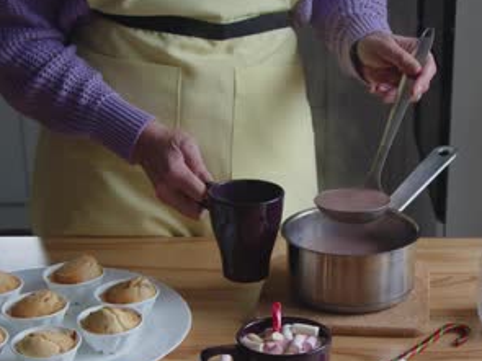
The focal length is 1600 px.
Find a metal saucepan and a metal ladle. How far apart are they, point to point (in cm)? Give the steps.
Metal saucepan: pixel (360, 250), depth ≈ 211.1 cm
Metal ladle: pixel (373, 183), depth ≈ 214.5 cm
Difference across the image ≈ 9.2 cm
Depth difference = 214.5 - 211.1 = 3.4 cm
Total distance = √(difference across the image² + depth difference²) = √(9.2² + 3.4²) = 9.8 cm
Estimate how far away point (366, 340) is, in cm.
199.0
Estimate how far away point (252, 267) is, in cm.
210.0
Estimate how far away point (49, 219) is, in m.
2.556
